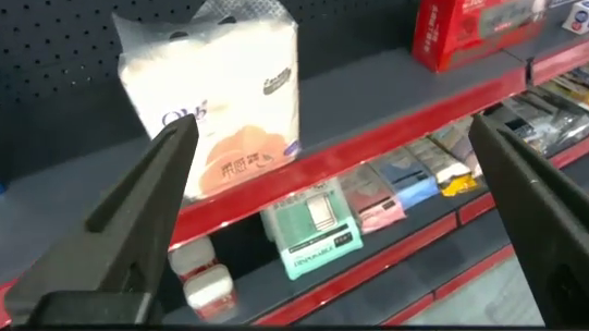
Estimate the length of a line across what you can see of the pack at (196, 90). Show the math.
Actual span ≈ 15.7 cm
Opposite edges: (138, 116), (298, 45)
Span in the image = √((298 − 138)² + (116 − 45)²) = 175 px
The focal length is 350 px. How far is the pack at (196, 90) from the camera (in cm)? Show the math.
Depth = focal length × actual span / span in the image = 350 × 15.7 / 175 = 31.4 cm
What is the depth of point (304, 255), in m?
0.730
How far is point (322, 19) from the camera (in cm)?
67.1
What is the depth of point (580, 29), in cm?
60.6
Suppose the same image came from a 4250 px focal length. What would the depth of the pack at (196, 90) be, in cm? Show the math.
Depth = focal length × actual span / span in the image = 4250 × 15.7 / 175 = 381.3 cm
